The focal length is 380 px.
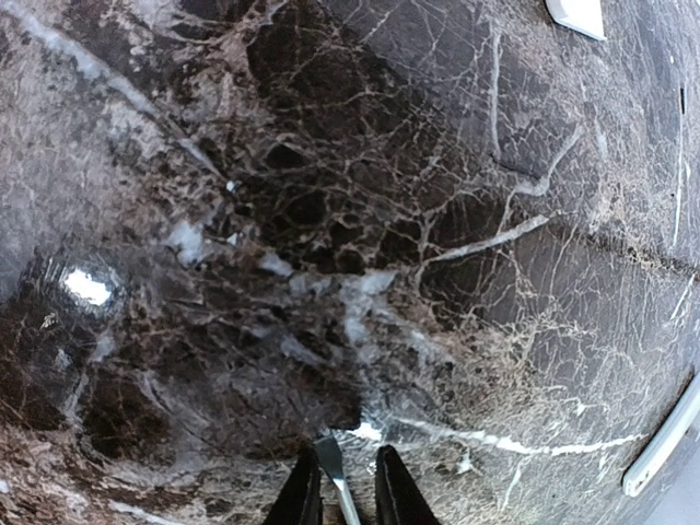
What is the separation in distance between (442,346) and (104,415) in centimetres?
9.2

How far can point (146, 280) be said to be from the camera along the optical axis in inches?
2.82

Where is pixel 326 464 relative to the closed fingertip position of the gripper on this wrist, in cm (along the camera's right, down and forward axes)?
(-0.7, 0.5, 0.8)

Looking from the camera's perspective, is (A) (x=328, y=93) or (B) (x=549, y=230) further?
(B) (x=549, y=230)

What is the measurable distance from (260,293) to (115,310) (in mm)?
33

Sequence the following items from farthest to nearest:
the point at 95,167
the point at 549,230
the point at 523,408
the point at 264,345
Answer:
the point at 523,408
the point at 549,230
the point at 264,345
the point at 95,167

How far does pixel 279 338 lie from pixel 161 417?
3.7 centimetres

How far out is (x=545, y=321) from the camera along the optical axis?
0.380ft

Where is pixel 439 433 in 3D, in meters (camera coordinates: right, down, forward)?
(0.032, 0.056, 0.112)

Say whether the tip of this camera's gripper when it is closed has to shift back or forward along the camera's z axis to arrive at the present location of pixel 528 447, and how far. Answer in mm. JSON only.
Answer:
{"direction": "forward", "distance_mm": 45}

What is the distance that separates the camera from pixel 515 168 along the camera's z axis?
9.5 centimetres

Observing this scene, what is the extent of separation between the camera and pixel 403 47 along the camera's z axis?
0.076m

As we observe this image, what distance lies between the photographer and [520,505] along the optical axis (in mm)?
156

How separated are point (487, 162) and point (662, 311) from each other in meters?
0.167

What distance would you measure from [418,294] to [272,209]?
0.140 ft

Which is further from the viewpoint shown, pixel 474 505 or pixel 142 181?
pixel 474 505

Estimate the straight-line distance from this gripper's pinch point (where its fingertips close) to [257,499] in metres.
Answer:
0.033

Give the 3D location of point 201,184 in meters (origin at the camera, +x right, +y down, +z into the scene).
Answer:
(-0.028, -0.016, 0.071)

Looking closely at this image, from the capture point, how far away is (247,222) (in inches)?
2.99

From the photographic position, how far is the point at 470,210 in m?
0.093

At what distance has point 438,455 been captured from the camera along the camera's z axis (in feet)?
0.380

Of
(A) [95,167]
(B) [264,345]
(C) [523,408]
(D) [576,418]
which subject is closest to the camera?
(A) [95,167]

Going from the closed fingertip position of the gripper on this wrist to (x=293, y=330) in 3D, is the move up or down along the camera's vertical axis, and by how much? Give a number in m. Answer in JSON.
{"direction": "up", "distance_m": 0.038}

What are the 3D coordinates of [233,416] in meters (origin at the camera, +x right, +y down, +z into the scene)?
(-0.027, 0.038, 0.086)

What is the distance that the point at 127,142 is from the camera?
6.3 cm

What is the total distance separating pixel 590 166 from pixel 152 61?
0.130 meters

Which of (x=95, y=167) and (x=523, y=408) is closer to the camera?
(x=95, y=167)
